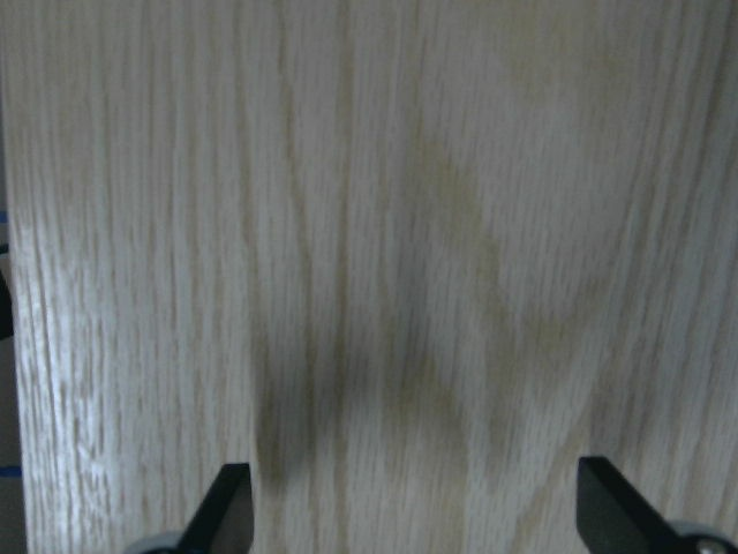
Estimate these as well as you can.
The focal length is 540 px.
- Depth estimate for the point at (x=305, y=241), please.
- I'd say 16.4 centimetres.
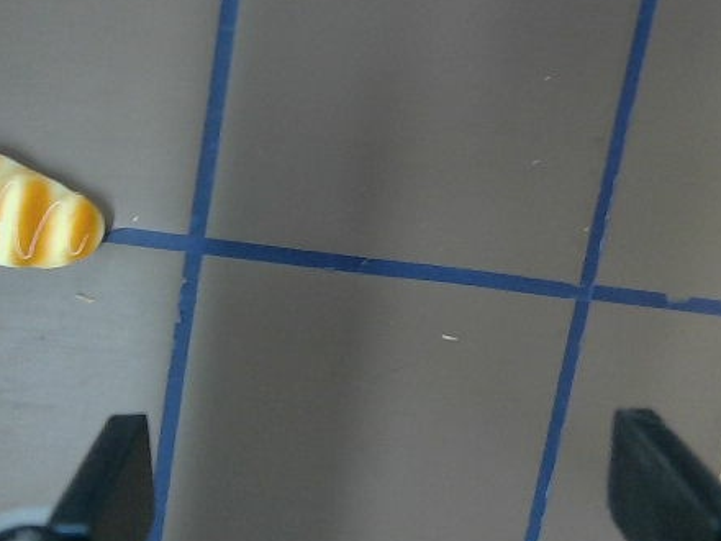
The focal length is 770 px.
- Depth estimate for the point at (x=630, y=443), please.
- I'd say 13.9 centimetres.
